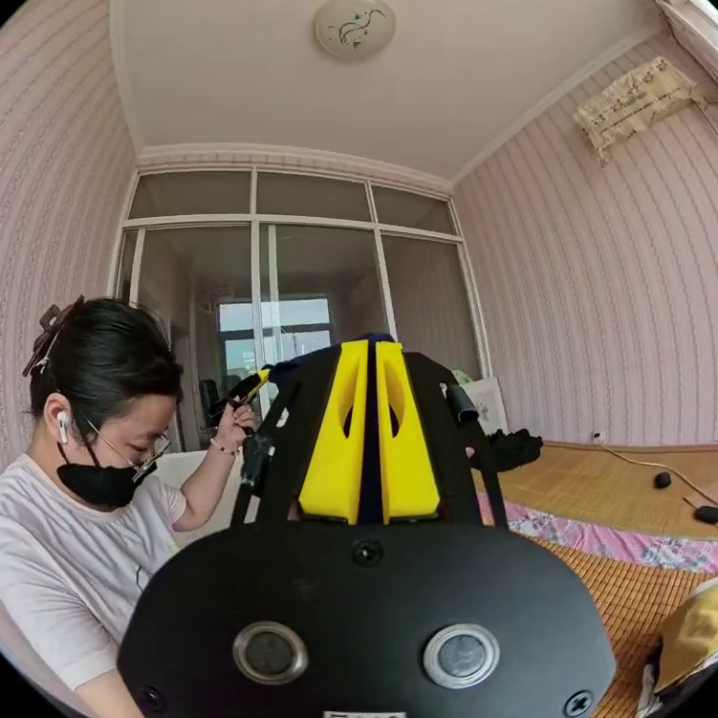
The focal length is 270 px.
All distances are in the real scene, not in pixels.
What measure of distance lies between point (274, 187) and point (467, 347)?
174.4 centimetres

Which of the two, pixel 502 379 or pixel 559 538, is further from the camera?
pixel 502 379

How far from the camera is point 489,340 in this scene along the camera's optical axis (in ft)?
5.99

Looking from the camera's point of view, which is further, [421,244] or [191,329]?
[421,244]

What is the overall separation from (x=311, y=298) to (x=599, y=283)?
5.511ft

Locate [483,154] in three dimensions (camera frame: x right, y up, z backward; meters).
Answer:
(0.902, 1.481, -1.473)

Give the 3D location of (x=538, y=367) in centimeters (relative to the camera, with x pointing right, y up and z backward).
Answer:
(114.9, -6.8, -148.8)

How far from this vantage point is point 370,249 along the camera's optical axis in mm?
1665

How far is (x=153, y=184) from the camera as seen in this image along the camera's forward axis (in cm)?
114.7

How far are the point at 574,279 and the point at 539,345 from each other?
0.47 meters

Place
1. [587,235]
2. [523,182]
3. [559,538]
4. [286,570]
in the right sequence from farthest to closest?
1. [523,182]
2. [587,235]
3. [559,538]
4. [286,570]

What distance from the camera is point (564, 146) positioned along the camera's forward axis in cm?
97.6

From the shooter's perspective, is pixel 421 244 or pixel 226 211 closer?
pixel 226 211

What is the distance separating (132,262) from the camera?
113.6 centimetres

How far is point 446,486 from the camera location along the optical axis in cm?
6.2

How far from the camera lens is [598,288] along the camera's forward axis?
1070 millimetres

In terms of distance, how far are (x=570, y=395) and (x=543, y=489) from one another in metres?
0.69

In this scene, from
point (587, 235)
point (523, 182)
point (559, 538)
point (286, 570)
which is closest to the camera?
point (286, 570)

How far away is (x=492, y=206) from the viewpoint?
1.57m

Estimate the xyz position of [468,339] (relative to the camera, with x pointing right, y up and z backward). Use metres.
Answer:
(0.827, 0.139, -1.911)

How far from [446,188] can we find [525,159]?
715 mm

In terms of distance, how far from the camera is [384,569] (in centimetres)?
4.3

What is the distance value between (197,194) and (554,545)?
236.5cm
